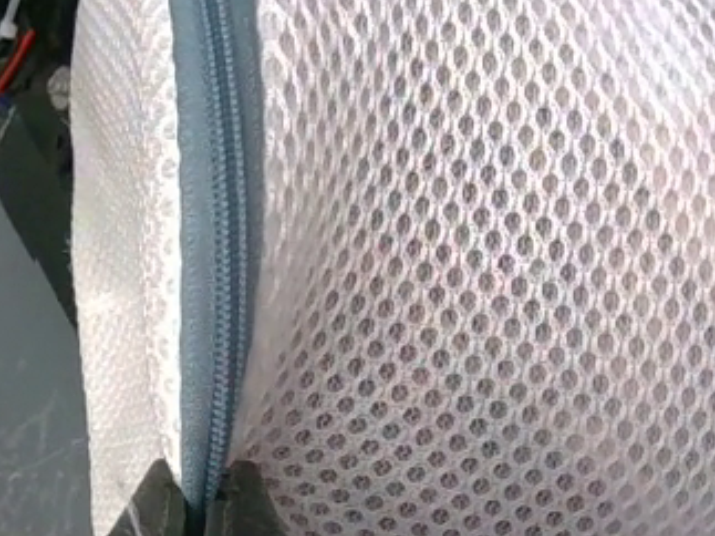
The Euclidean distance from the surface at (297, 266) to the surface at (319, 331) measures 0.01 m.
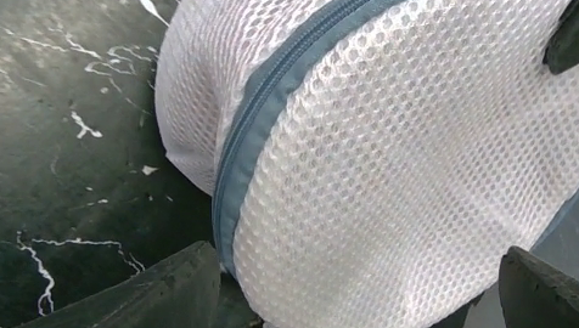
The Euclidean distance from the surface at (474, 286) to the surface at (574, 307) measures 0.14 m.
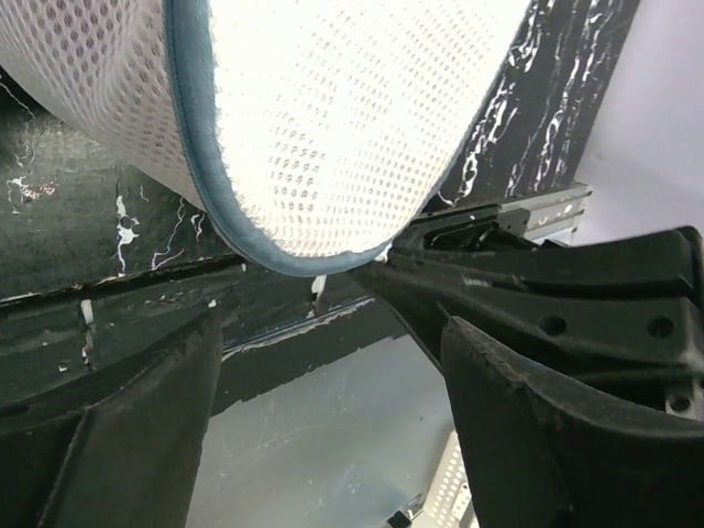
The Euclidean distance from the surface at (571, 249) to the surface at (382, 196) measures 0.08 m.
